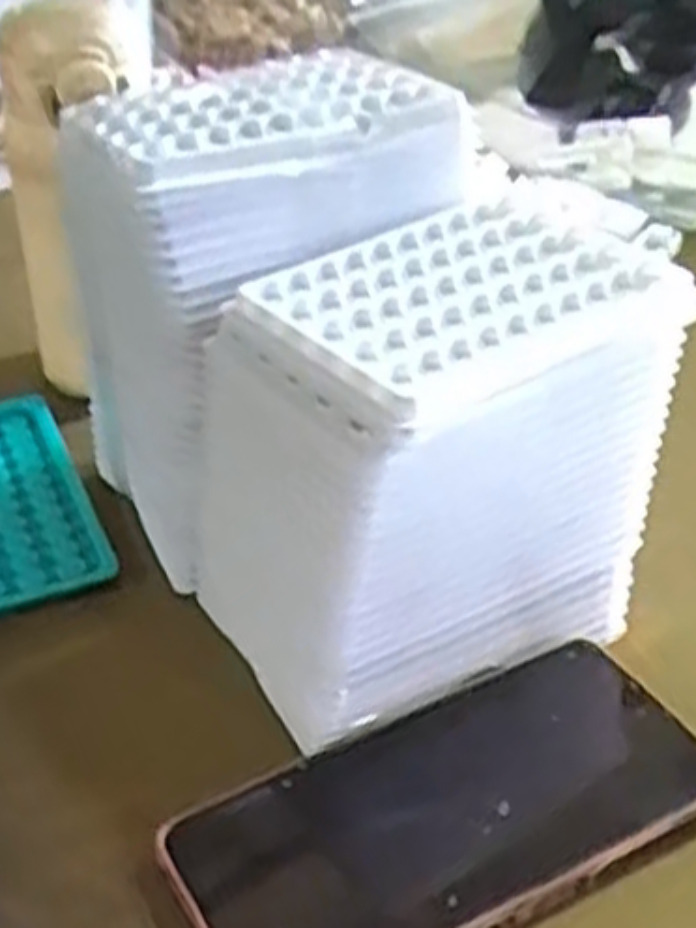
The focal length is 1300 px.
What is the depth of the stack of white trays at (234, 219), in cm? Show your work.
Edge pixels: (456, 88), (147, 540)
Physical span ~ 20.8 cm
Apparent span = sqrt((456 - 147)**2 + (540 - 88)**2) = 548 px
Distance = focal length * physical span / apparent span = 1300 * 20.8 / 548 = 49.3 cm
